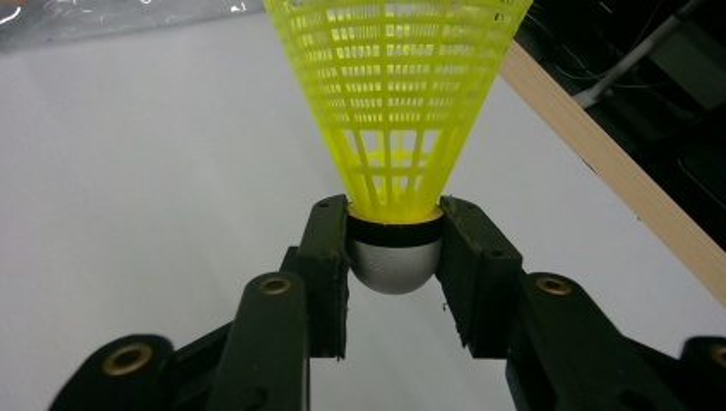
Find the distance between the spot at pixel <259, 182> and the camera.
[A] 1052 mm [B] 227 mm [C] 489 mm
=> B
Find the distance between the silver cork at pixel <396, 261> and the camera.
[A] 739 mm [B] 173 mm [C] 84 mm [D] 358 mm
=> C
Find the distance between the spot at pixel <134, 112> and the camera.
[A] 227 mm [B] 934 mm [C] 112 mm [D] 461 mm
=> A
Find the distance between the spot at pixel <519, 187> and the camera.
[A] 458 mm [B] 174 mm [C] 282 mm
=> C
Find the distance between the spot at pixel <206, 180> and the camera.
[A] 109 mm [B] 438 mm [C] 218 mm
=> C
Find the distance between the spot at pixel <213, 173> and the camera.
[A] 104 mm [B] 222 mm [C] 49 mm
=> B
